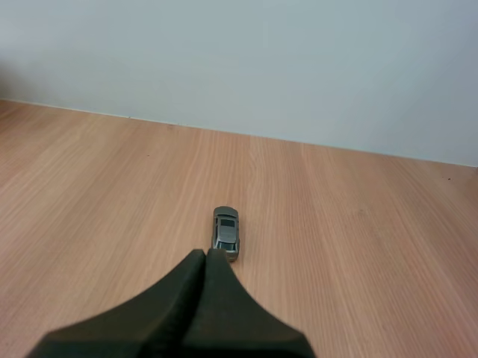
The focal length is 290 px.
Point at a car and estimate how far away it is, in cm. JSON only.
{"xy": [226, 216], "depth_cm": 29.3}
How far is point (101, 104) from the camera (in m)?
0.469
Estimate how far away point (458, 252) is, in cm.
32.5
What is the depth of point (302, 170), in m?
0.421
